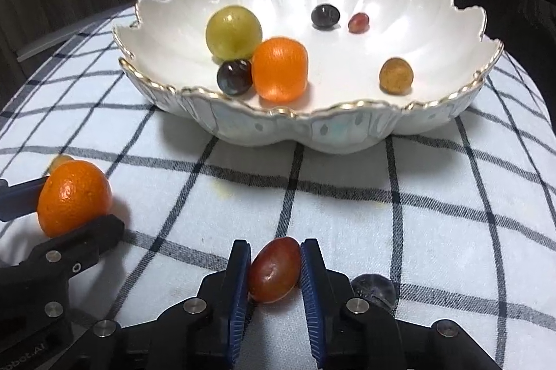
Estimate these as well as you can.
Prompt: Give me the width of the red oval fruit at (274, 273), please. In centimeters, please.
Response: Approximately 1.9 centimeters.

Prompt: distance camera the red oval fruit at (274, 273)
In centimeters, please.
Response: Approximately 11.2 centimeters.

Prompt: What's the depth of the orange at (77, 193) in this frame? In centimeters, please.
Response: Approximately 12.5 centimeters.

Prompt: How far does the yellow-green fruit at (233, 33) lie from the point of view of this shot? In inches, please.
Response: Approximately 8.8 inches.

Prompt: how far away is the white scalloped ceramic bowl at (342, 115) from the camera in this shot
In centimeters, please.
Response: Approximately 11.1 centimeters.

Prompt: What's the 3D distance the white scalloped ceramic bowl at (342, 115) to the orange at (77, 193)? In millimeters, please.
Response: Approximately 127 millimeters.

